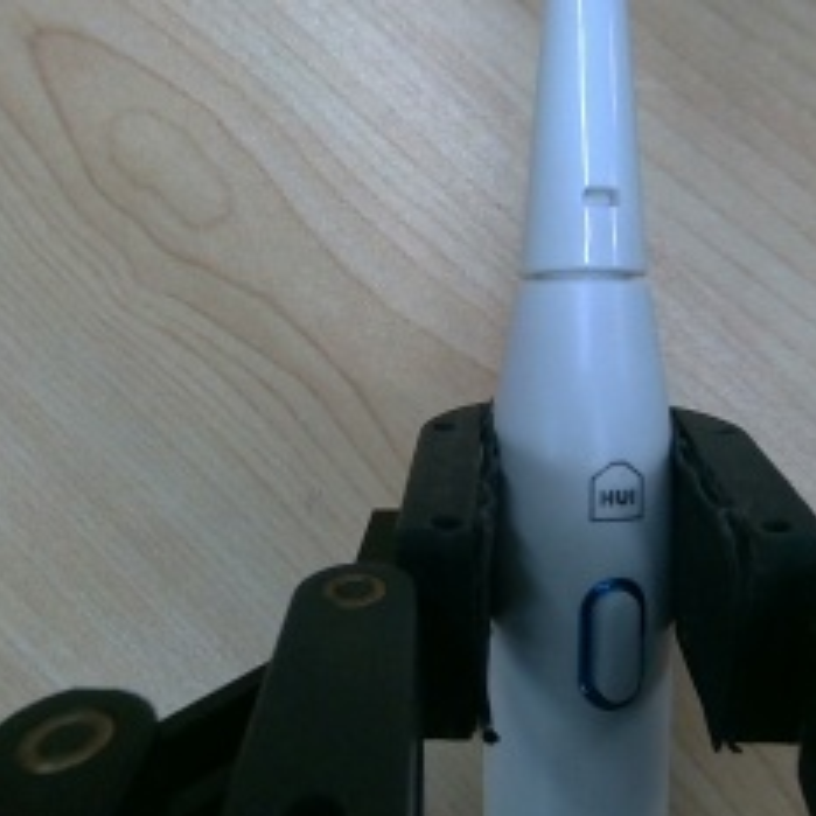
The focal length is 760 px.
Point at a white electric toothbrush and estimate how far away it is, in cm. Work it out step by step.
Location: (579, 632)
Edges: (495, 419), (666, 421)
Apparent size = sqrt((666 - 495)**2 + (421 - 419)**2) = 171 px
True size ~ 2.0 cm
Depth = focal length * true size / apparent size = 760 * 2.0 / 171 = 8.9 cm
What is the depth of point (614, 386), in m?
0.086
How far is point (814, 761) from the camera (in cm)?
7.2
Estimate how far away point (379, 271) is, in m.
0.124
